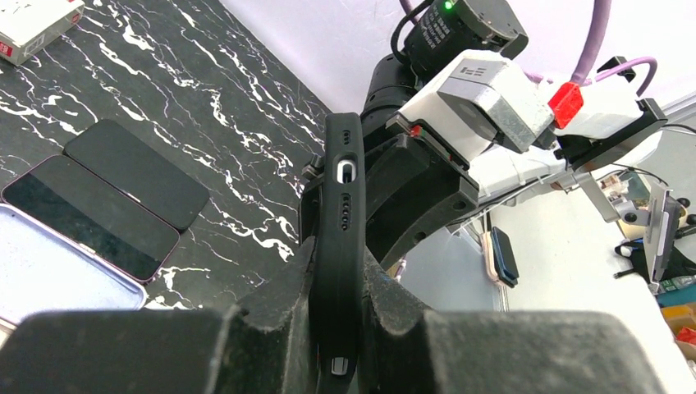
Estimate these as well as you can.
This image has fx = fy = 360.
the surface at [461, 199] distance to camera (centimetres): 21.1
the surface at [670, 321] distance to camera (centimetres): 180.9
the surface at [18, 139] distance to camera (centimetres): 33.7
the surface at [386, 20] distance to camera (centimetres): 65.9
